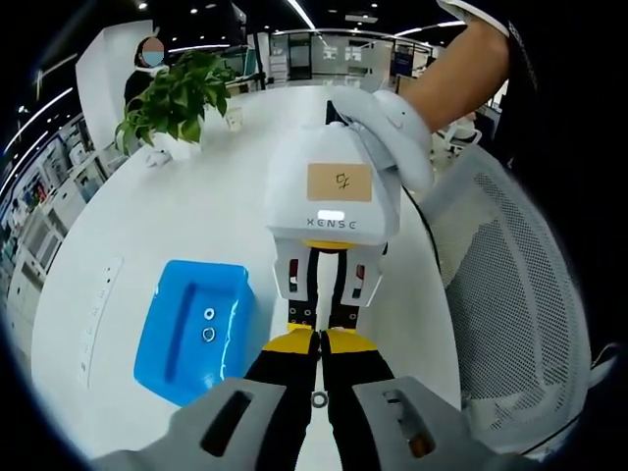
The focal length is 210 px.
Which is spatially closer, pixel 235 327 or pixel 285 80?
pixel 235 327

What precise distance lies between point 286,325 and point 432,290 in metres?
0.20

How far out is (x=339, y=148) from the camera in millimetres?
83

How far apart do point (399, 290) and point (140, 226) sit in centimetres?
52.2

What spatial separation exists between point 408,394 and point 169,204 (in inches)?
20.19

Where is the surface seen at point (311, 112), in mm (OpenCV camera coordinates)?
(-30, -519, 753)

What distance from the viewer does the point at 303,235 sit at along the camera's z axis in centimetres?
8.9

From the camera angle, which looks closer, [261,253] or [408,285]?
[408,285]

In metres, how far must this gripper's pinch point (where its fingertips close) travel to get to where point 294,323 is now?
0.05

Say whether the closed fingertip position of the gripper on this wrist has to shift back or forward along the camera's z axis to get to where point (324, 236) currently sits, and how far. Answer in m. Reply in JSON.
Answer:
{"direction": "back", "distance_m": 0.027}

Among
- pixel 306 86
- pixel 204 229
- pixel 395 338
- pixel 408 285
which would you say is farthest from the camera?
pixel 306 86

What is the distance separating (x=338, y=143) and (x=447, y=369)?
26.2 centimetres

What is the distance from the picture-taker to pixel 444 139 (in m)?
1.58

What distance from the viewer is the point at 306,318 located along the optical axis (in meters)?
0.16

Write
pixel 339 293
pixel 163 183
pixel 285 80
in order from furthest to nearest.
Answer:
pixel 285 80, pixel 163 183, pixel 339 293

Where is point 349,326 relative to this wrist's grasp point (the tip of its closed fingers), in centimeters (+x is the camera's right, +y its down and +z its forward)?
(2.2, 1.4, 4.1)

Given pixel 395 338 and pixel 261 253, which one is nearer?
pixel 395 338

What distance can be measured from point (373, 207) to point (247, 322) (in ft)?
0.68

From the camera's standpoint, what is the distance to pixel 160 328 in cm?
18.0

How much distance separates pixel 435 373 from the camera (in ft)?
0.57

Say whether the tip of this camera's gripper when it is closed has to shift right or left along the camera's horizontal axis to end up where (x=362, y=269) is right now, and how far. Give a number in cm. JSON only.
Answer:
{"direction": "right", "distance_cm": 2.9}

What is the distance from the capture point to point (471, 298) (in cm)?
22.6

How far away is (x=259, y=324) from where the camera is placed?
0.22 m

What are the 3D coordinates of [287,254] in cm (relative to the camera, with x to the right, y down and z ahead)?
(-2.3, 1.3, 15.5)

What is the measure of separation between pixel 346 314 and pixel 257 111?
0.99 meters

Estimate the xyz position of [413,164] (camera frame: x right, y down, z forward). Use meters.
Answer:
(0.041, -0.031, 0.079)

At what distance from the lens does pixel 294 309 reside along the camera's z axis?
16.0cm
